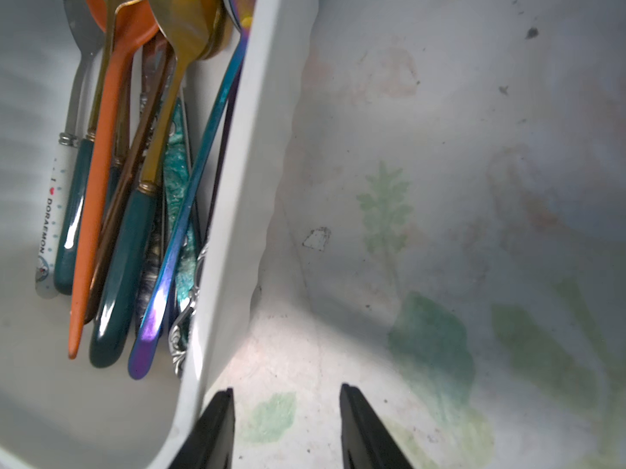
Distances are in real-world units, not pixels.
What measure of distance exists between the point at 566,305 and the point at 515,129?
0.064m

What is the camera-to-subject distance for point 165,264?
0.123 meters

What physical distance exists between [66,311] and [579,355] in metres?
0.231

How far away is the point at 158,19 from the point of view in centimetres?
11.2

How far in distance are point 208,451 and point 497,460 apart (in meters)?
0.122

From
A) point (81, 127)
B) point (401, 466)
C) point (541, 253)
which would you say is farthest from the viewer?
point (81, 127)

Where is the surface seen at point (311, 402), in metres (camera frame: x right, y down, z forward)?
(-0.002, 0.073, 0.138)

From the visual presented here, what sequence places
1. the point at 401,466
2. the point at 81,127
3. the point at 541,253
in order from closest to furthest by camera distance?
the point at 401,466 < the point at 541,253 < the point at 81,127

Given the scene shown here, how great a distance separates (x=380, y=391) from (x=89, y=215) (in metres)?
0.147

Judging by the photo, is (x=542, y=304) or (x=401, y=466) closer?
(x=401, y=466)

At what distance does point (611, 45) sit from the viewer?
11.4 cm

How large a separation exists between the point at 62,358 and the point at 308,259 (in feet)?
0.408

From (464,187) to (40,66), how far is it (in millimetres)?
212

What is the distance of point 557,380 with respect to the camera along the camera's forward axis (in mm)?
122

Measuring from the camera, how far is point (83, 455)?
91 millimetres

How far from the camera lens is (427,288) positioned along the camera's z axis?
0.128 metres

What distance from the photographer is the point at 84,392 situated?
114 mm

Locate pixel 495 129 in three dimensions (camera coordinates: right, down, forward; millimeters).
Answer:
(69, -38, 121)

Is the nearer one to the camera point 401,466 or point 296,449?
point 401,466

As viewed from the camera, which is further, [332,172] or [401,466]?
[332,172]

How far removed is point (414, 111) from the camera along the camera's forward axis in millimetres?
124

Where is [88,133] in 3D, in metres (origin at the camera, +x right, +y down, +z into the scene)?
(-0.109, -0.046, 0.127)

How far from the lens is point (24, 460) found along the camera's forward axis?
85 millimetres
